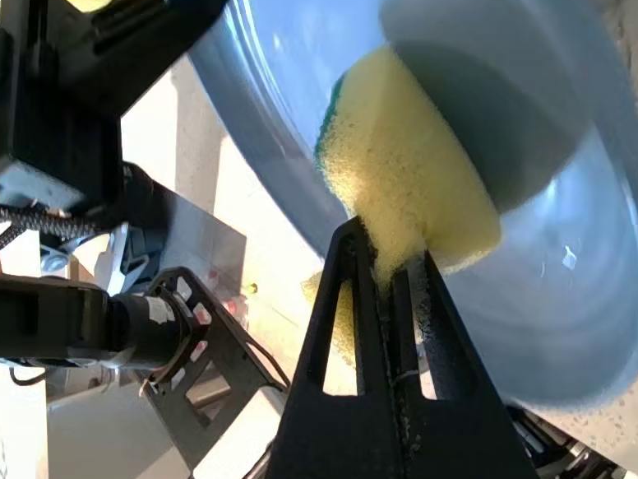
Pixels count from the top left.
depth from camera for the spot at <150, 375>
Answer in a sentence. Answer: Relative to the camera, the spot at <150, 375> sits at a depth of 66.1 cm.
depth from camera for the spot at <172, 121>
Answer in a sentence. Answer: Relative to the camera, the spot at <172, 121> sits at a depth of 62.6 cm.
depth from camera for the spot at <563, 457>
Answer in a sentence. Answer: Relative to the camera, the spot at <563, 457> sits at a depth of 100.2 cm.
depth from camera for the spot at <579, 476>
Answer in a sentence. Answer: Relative to the camera, the spot at <579, 476> sits at a depth of 104.8 cm.
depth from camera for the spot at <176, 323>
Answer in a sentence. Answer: Relative to the camera, the spot at <176, 323> sits at a depth of 64.4 cm.
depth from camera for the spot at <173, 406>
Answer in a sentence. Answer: Relative to the camera, the spot at <173, 406> sits at a depth of 65.1 cm.
